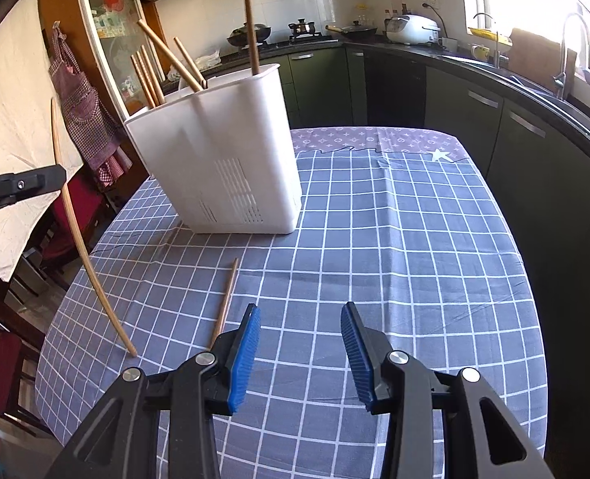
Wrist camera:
- Find how much deeper the table at x=401, y=247 is than the grey-blue checked tablecloth at x=380, y=308 in this image. (Unit: cm) Roughly is fine.
- 4 cm
